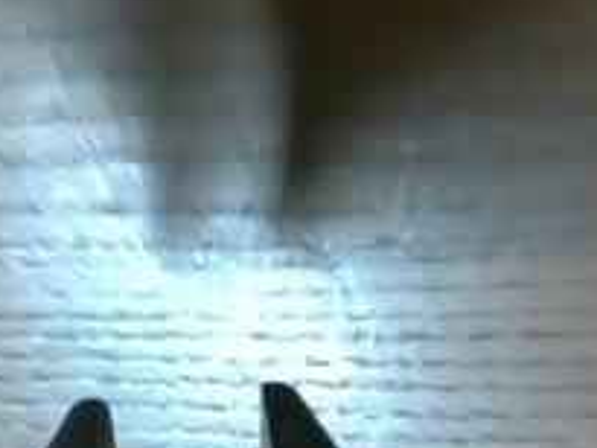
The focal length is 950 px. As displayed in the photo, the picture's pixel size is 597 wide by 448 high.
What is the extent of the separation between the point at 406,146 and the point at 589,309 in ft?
0.100

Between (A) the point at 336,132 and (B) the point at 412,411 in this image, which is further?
(B) the point at 412,411

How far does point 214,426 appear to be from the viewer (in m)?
0.127

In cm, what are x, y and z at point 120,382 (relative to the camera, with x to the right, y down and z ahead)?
(-2.3, 2.0, 12.3)

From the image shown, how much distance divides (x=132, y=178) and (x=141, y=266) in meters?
0.012

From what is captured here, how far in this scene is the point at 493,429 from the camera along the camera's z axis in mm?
126

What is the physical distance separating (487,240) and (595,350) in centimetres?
2.0

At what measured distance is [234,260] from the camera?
4.47 inches

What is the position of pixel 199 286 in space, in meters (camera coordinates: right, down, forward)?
(-0.012, 0.007, 0.116)

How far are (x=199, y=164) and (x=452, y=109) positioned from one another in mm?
28

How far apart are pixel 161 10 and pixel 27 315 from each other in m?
0.044

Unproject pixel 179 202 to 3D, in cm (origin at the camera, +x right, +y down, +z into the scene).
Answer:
(-1.4, -0.3, 11.0)

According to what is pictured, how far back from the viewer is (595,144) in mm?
106

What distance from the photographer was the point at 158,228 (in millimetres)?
111

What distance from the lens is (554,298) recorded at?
11.6 centimetres

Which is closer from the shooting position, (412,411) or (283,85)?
(283,85)

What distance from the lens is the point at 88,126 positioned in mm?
104

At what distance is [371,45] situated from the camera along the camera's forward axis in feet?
0.328

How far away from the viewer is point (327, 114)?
0.342 feet
